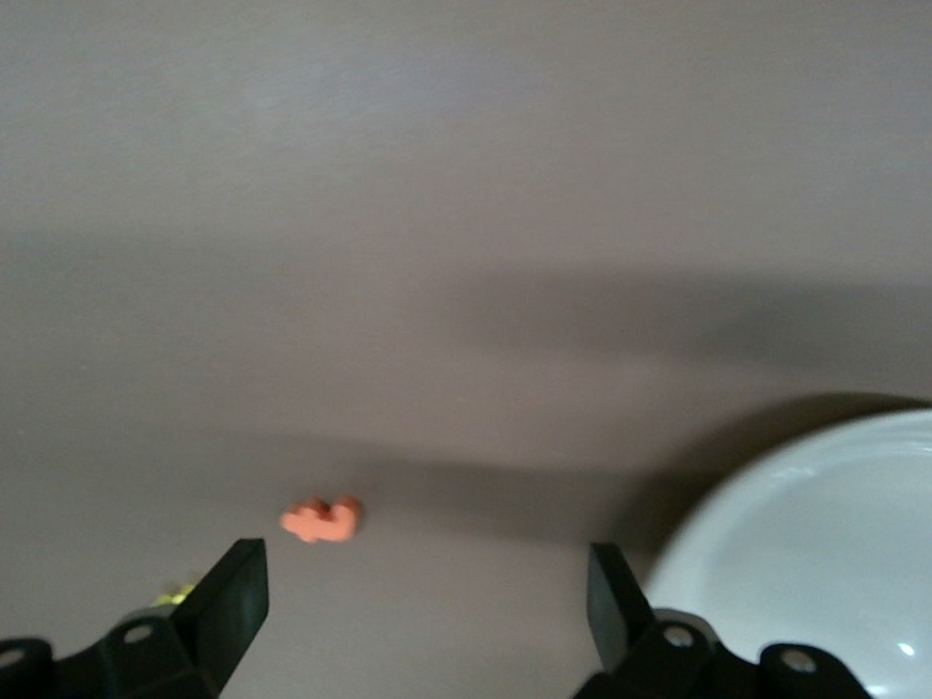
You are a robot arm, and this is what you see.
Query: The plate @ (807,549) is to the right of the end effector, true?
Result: Yep.
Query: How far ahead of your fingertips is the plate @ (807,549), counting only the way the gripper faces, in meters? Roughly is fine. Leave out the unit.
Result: 0.05
